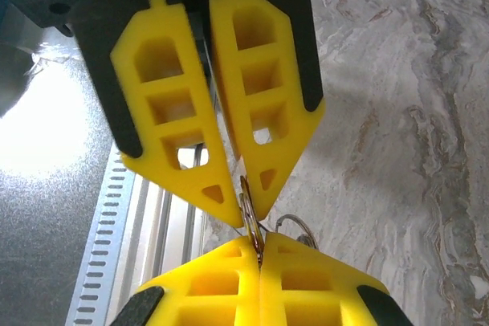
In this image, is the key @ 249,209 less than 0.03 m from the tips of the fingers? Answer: Yes
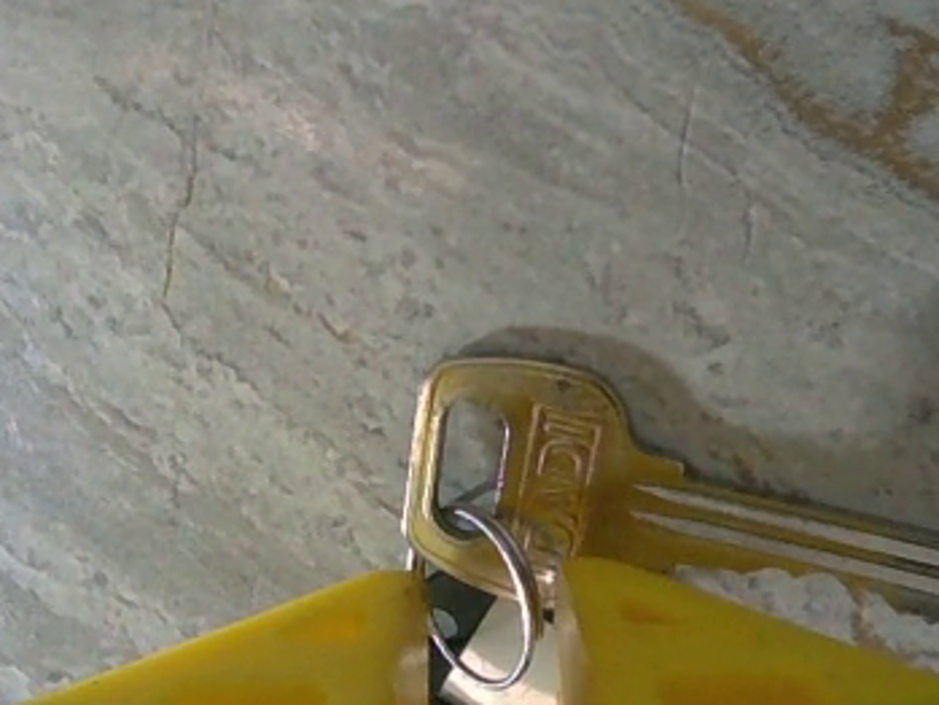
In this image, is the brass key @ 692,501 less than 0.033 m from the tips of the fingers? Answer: Yes
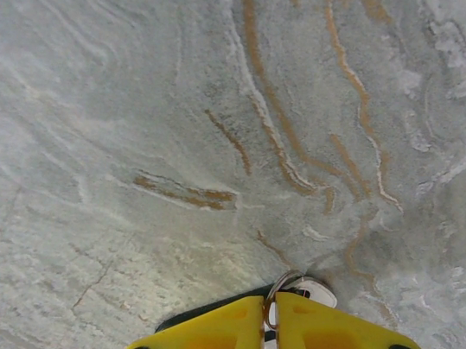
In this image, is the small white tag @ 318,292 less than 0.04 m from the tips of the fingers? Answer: Yes
